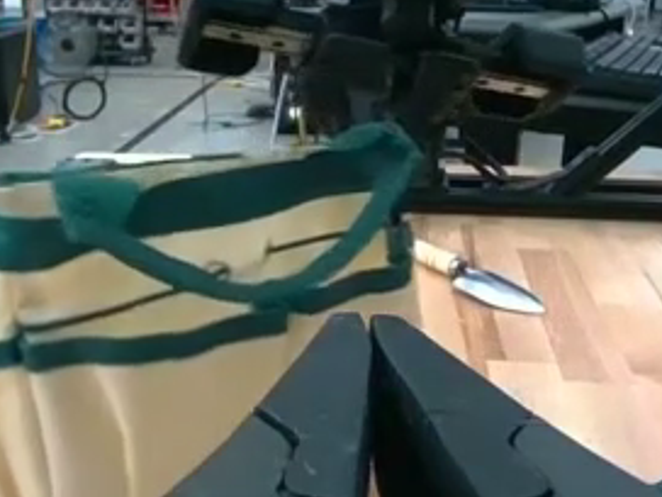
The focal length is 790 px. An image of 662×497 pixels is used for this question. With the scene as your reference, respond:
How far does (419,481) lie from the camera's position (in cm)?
8.0

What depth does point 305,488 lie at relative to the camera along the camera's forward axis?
62mm

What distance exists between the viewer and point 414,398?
8.2 centimetres

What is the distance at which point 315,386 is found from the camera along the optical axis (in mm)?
82

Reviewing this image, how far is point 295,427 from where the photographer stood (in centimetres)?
7.3

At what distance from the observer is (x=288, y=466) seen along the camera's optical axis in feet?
0.21

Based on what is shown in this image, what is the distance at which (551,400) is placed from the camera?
1.458 ft

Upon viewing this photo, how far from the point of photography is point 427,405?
0.08 meters

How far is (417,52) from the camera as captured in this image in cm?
33.8

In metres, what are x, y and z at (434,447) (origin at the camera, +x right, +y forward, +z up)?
(0.009, 0.074, -0.018)
